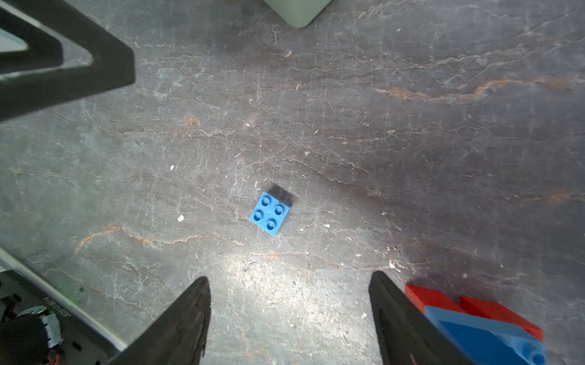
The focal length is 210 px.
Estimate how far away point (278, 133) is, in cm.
23.6
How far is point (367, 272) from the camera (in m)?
0.21
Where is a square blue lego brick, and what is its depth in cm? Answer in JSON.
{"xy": [271, 210], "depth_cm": 21.1}
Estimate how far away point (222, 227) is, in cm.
23.7
